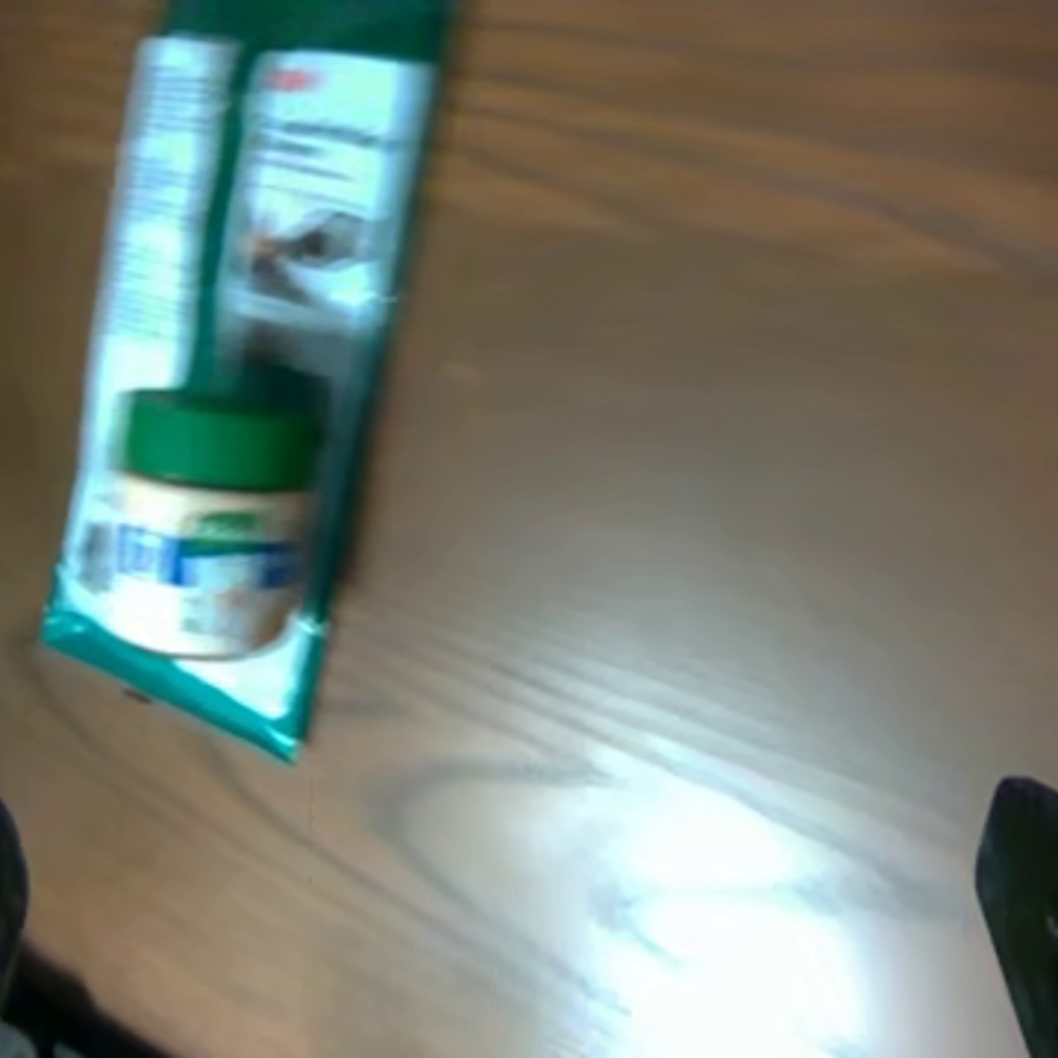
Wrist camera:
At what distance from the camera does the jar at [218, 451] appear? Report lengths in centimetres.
30.4 centimetres
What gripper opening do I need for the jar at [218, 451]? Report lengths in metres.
0.061 metres
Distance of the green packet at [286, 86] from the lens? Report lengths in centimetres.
33.7 centimetres
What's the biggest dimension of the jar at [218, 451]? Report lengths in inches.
3.4 inches
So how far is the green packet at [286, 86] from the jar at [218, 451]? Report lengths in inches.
5.4 inches
